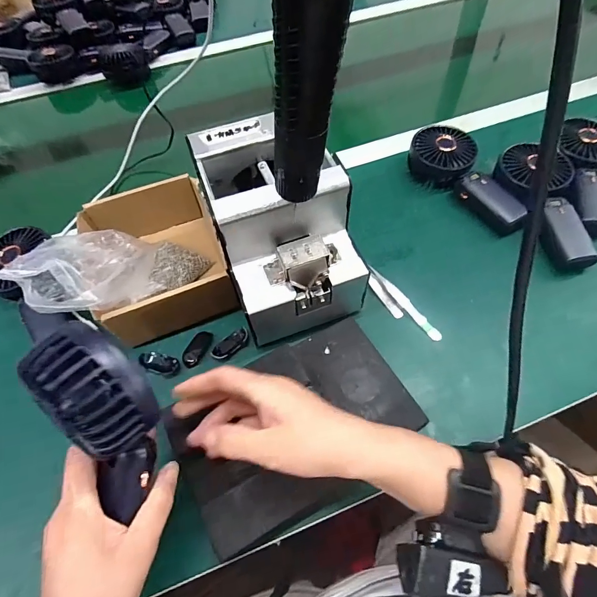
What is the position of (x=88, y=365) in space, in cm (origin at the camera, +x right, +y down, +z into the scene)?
(-11.7, 3.7, 20.5)

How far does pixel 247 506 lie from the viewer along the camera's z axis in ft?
0.97

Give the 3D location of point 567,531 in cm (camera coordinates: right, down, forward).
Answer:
(17.0, 14.7, 23.3)

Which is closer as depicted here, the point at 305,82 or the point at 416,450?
the point at 305,82

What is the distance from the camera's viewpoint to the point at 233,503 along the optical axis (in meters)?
0.30

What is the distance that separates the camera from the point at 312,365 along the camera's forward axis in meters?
0.38

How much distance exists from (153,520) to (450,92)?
1.24 m

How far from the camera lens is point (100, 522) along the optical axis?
0.24m

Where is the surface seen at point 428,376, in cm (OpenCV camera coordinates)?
(13.4, 8.0, 37.9)

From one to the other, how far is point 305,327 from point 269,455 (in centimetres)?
16.7

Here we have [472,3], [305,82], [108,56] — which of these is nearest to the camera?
[305,82]

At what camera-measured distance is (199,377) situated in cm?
28.7

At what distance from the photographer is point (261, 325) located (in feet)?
1.26

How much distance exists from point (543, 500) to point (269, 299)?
0.25 meters

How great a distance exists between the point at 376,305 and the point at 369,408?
12.1 centimetres

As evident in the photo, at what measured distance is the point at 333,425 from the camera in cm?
27.0

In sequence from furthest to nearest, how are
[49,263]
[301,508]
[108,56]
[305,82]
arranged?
1. [108,56]
2. [49,263]
3. [301,508]
4. [305,82]

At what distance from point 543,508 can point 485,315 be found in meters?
0.21

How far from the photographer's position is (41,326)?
40.4 centimetres

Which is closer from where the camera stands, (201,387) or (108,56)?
(201,387)

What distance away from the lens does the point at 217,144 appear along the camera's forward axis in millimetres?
352

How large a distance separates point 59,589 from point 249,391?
0.525 feet

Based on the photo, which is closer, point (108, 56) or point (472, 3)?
point (108, 56)
